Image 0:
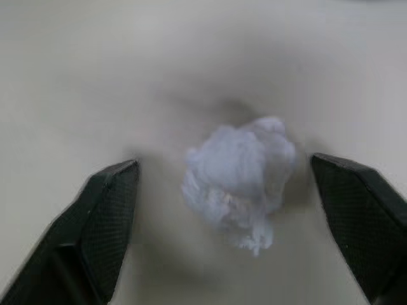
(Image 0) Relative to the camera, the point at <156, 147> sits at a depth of 10.5 centimetres.
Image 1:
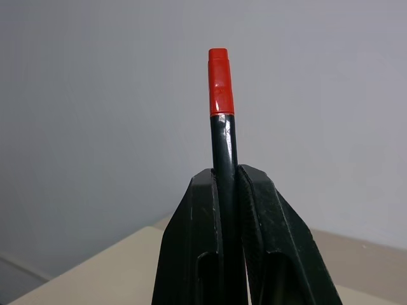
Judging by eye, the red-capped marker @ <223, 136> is 9.7 centimetres from the camera.
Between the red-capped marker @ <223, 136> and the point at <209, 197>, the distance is 3.3 centimetres.
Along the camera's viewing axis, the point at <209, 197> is 7.1 centimetres out.
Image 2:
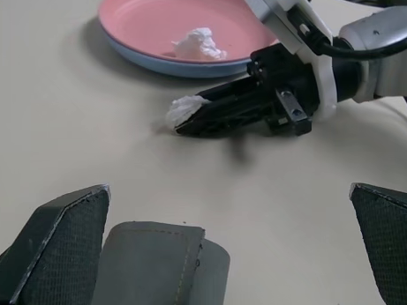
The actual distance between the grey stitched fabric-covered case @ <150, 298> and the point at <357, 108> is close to 26.5 centimetres.
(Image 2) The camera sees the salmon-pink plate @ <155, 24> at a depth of 40.2 centimetres.
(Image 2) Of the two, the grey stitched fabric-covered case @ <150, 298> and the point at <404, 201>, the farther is the grey stitched fabric-covered case @ <150, 298>.
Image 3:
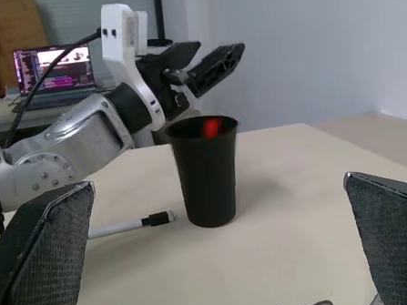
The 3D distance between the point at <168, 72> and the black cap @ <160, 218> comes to 17.6 centimetres.
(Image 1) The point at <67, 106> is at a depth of 81.0 centimetres.
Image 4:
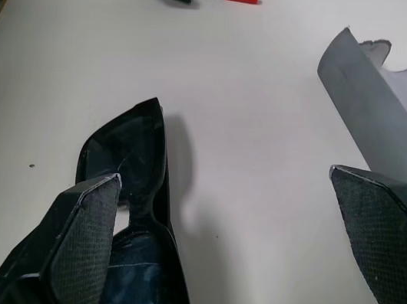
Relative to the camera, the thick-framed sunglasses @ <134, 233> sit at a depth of 12.3 centimetres.
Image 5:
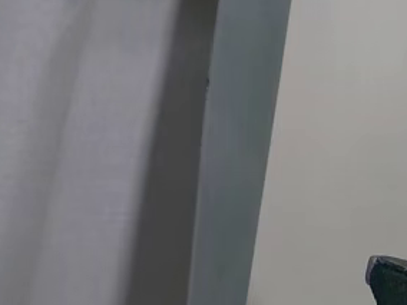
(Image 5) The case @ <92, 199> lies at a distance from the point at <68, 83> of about 4.2 centimetres.
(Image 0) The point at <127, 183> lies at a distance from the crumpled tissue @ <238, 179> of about 3.8 centimetres.
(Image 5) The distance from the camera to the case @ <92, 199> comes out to 16.2 centimetres.
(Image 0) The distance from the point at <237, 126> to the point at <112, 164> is 5.2 centimetres.
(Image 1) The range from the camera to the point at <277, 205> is 6.7 centimetres.
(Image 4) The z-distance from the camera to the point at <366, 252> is 8.3 centimetres.
